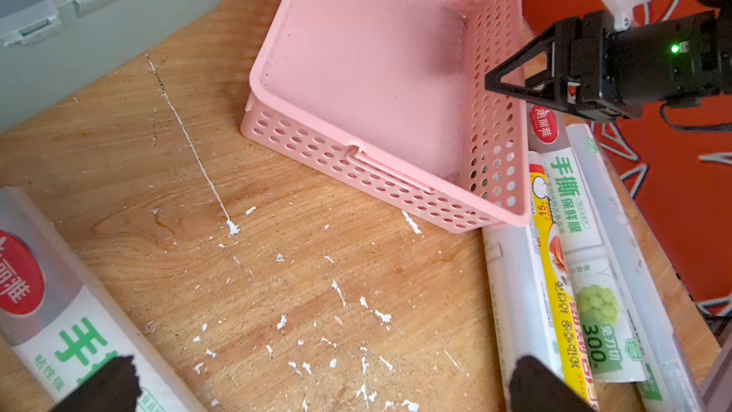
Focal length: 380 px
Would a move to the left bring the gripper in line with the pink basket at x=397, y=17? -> No
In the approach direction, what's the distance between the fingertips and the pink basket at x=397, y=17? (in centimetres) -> 43.5cm forward.
